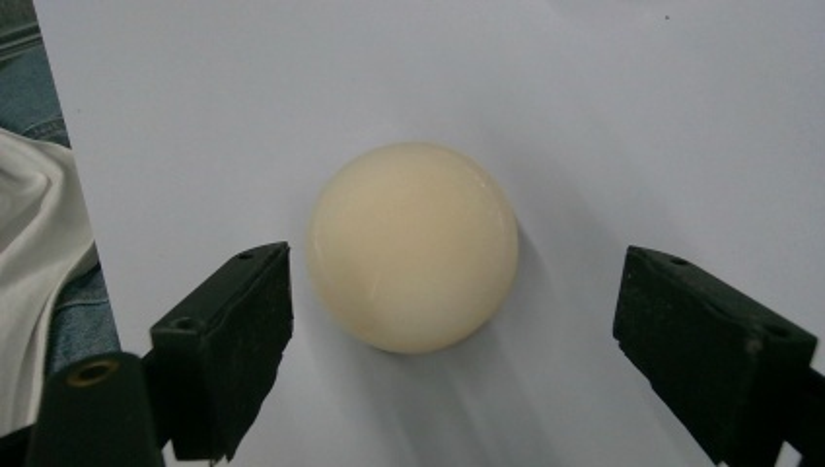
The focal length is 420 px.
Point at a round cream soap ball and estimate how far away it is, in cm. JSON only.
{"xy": [413, 236], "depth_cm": 11.8}
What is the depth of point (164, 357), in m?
0.062
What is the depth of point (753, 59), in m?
0.178
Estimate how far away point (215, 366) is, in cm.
6.3
